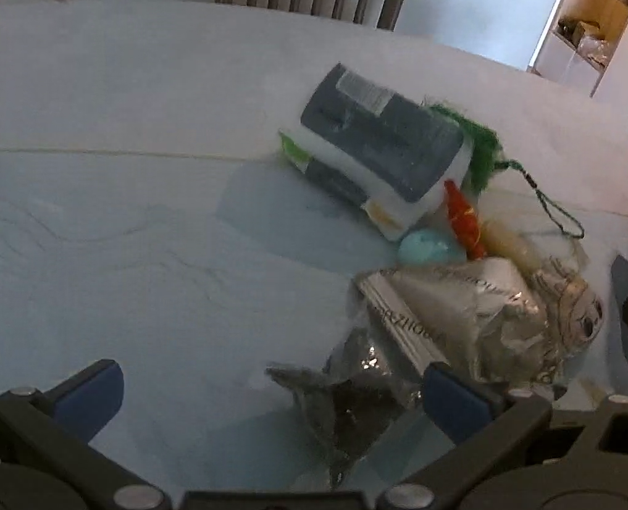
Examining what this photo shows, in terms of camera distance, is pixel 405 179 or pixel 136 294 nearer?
pixel 136 294

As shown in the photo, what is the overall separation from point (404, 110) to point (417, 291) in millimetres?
110

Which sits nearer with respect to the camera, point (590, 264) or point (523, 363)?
point (523, 363)

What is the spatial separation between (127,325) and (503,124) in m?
0.39

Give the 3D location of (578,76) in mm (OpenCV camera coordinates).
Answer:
(1673, -1103, 2379)

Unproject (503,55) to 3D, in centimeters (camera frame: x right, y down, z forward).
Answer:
(60.4, -61.8, 126.4)

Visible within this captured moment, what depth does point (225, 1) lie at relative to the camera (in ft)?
3.02

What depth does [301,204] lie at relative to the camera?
0.898ft

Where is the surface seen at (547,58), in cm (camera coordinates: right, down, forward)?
(161.0, -132.3, 264.4)

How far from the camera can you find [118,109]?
0.995 ft

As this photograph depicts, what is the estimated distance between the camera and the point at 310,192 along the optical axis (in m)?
0.28

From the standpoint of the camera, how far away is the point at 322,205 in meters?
0.28

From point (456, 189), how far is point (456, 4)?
1148mm

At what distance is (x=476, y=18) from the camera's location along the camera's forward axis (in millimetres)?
1165

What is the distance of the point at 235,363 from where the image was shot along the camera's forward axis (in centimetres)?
19.6

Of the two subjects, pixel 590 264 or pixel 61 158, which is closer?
pixel 61 158

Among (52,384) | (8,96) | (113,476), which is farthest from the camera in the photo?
(8,96)

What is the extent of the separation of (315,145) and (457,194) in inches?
3.55

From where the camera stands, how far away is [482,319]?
181 mm

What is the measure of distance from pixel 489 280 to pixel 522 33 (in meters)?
1.35

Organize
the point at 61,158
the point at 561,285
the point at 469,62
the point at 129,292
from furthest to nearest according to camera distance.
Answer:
the point at 469,62 > the point at 61,158 > the point at 561,285 > the point at 129,292

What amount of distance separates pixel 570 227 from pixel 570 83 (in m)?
2.77

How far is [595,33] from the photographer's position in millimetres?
2277
